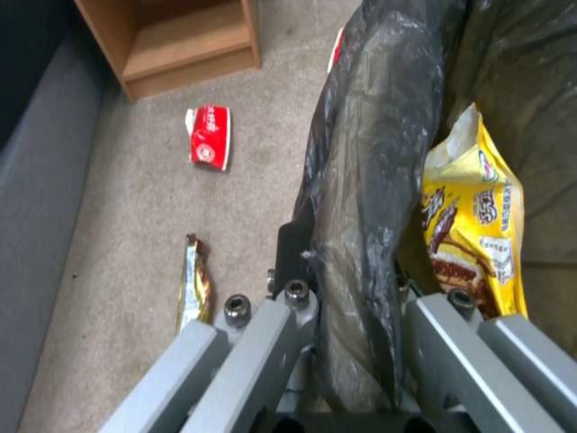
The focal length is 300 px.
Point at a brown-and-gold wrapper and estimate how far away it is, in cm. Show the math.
Location: (196, 282)
Endpoints: (182, 283), (212, 285)
Span in the image = sqrt((212 - 182)**2 + (285 - 283)**2) = 30 px
Actual span ~ 5.7 cm
Depth = focal length * actual span / span in the image = 300 * 5.7 / 30 = 57.0 cm
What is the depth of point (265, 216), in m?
0.636
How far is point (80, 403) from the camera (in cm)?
51.9
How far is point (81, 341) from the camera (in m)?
0.574
